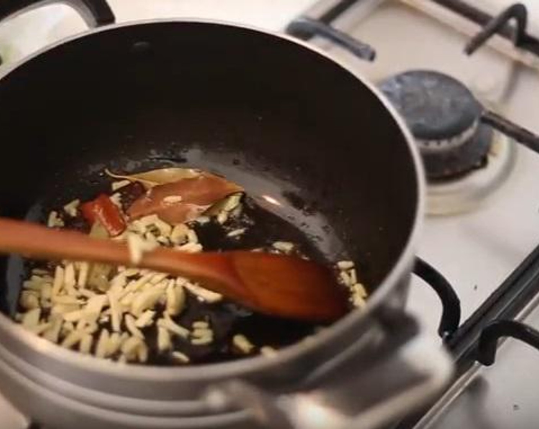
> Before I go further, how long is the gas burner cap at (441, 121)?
0.065 m
